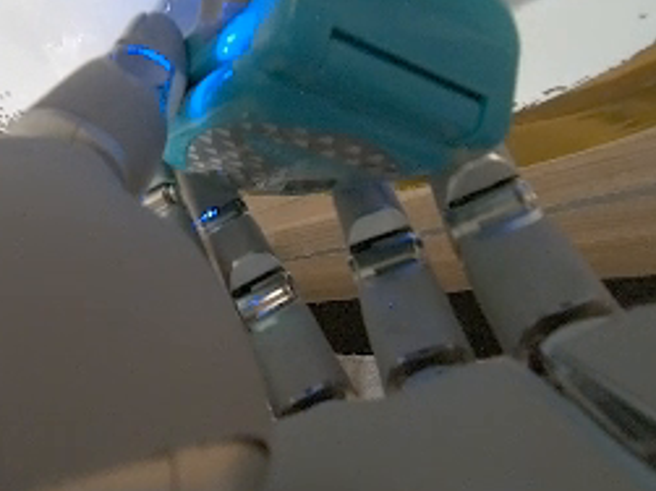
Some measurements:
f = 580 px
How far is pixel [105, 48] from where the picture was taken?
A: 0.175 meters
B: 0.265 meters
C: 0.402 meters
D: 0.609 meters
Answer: A
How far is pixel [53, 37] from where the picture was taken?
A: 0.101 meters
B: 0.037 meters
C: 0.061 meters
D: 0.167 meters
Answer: D
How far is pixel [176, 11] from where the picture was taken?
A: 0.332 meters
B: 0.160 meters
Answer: B
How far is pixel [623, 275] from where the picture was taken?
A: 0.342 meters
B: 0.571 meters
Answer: B
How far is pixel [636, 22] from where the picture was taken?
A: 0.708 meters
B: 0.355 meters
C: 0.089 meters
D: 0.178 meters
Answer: D
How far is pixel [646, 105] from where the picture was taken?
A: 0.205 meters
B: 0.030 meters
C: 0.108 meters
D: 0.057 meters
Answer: A
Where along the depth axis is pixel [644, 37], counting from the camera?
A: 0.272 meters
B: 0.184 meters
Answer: B
